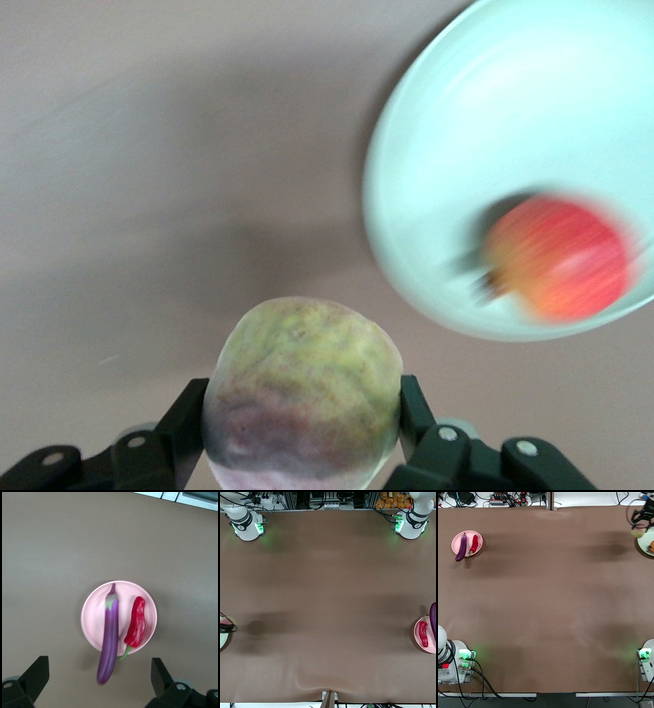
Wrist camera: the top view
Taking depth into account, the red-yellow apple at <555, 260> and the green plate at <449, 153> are 9.1cm apart.
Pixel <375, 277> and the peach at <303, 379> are 17.6cm apart.
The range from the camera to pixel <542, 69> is 23.1cm.
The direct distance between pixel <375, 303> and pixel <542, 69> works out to 19.1cm.
